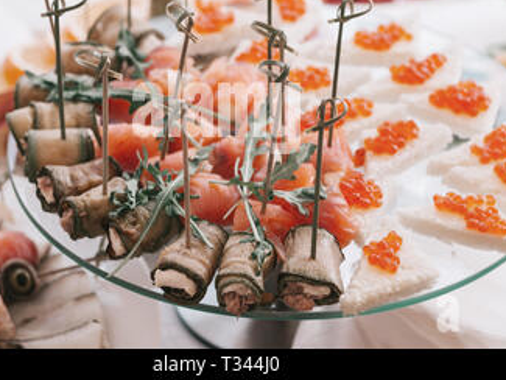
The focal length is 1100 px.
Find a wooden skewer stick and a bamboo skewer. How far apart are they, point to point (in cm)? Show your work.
Wooden skewer stick: pixel (276, 123), depth ≈ 57.1 cm
Bamboo skewer: pixel (341, 24), depth ≈ 54.1 cm
Gap across the image ≈ 5.8 cm
Depth gap = 57.1 - 54.1 = 3.0 cm
Distance = √(gap across the image² + depth gap²) = √(5.8² + 3.0²) = 6.5 cm
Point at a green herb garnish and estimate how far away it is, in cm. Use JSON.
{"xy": [158, 197], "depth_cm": 59.0}
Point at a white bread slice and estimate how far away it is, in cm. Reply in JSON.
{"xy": [467, 235], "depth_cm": 61.1}
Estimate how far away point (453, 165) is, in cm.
67.0
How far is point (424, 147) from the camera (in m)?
0.684
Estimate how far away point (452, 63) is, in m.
0.756
